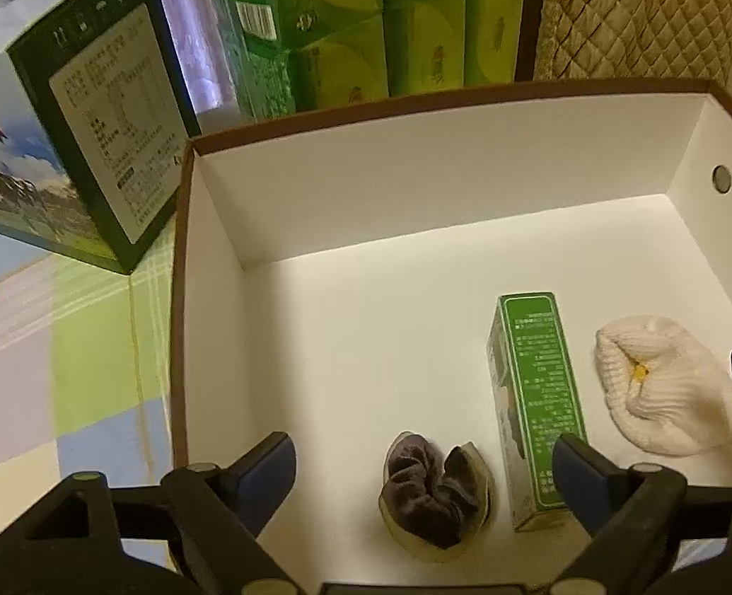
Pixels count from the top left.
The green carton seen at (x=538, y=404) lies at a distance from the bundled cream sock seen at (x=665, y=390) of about 3.0 in.
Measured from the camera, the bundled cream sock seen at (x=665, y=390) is 9.5 in away.
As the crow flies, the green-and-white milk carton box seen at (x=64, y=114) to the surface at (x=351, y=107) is 6.9 in.
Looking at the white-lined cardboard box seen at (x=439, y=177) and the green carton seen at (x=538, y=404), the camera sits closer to the green carton.
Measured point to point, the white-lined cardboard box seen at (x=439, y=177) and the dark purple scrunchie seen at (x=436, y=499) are 7.7 in apart.
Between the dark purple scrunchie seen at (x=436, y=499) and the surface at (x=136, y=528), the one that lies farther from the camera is the dark purple scrunchie seen at (x=436, y=499).
